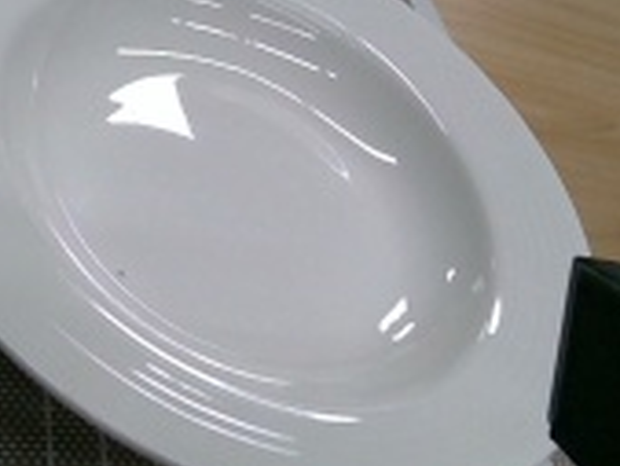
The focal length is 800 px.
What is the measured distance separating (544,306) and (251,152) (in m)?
0.10

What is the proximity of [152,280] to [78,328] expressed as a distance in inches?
2.23

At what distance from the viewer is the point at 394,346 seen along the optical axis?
233 millimetres

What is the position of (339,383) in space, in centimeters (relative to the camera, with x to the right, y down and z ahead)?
(0.7, 3.9, 20.6)

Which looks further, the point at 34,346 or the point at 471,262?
the point at 471,262

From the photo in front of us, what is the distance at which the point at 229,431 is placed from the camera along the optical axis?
0.16m

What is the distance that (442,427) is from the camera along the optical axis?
192mm

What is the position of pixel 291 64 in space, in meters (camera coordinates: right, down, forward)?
(-0.008, -0.059, 0.283)

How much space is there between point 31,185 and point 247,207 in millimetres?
75

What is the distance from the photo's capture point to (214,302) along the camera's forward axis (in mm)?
220

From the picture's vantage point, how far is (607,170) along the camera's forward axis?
378mm

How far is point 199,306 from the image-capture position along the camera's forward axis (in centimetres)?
21.7

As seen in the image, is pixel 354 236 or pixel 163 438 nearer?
pixel 163 438

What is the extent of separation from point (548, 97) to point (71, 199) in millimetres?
258

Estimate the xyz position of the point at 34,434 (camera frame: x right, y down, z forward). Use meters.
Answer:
(-0.062, 0.046, 0.172)

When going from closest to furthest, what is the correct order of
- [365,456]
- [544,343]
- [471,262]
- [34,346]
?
[34,346] → [365,456] → [544,343] → [471,262]

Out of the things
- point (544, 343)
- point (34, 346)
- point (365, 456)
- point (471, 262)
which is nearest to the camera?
point (34, 346)

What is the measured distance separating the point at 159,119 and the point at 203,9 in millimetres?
46

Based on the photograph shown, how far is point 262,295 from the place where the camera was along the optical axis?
0.758 feet

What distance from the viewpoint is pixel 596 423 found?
0.290ft

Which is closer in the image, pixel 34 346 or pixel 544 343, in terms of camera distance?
pixel 34 346

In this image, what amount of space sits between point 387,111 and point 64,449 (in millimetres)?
164

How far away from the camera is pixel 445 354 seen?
0.22m
